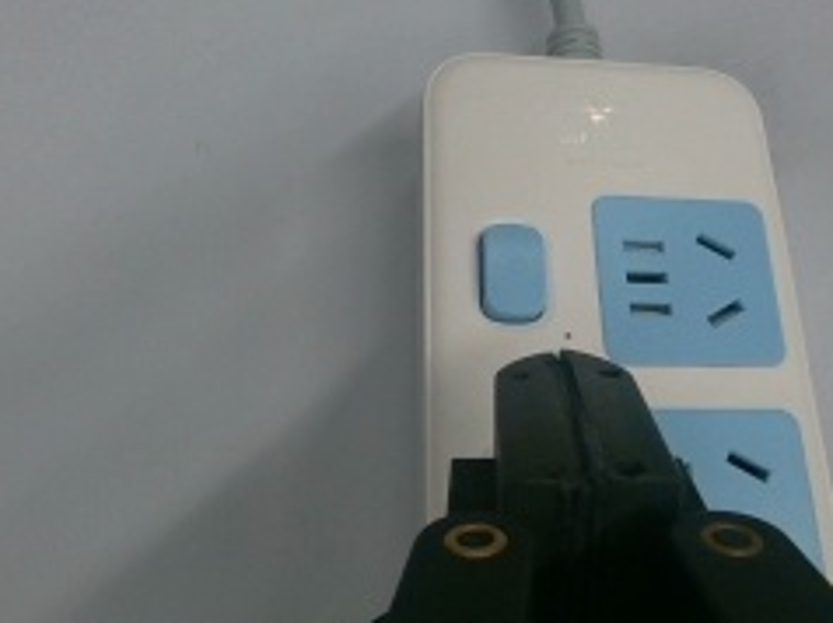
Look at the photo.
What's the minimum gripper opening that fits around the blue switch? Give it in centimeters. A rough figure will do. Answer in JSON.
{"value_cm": 1}
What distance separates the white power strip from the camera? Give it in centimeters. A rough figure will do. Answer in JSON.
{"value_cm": 14}
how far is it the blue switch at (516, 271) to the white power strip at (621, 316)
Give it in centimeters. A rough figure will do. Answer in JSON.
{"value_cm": 2}
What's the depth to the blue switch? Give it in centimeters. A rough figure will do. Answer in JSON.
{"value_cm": 14}
